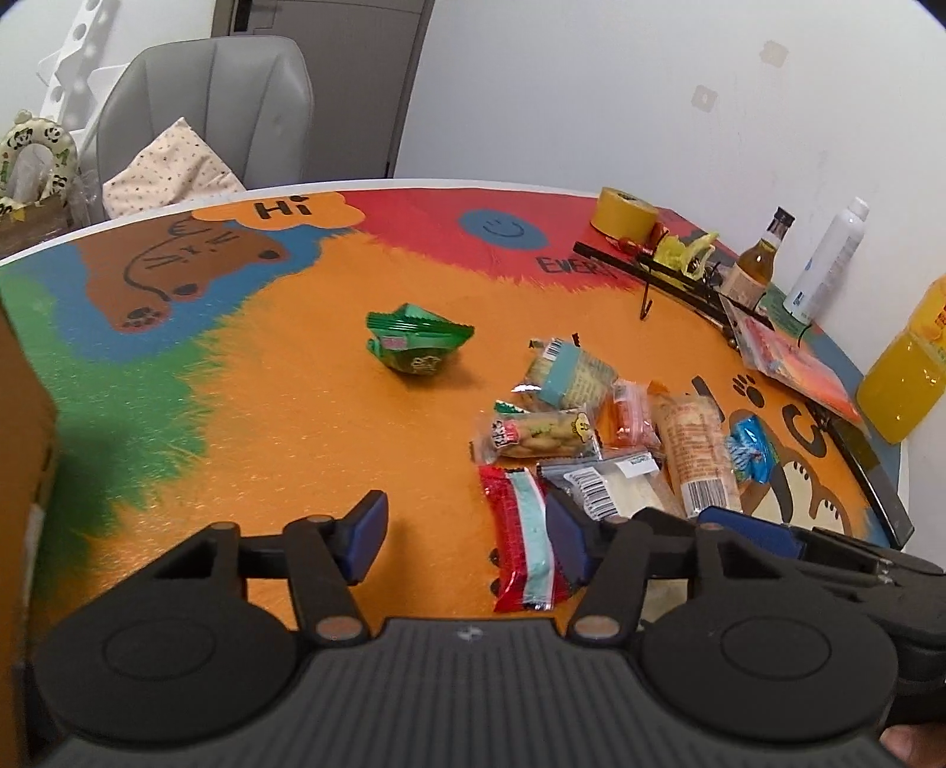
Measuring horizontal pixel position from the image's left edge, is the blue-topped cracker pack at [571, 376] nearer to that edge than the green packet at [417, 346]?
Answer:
No.
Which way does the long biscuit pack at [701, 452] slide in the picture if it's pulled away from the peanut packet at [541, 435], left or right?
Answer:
Right.
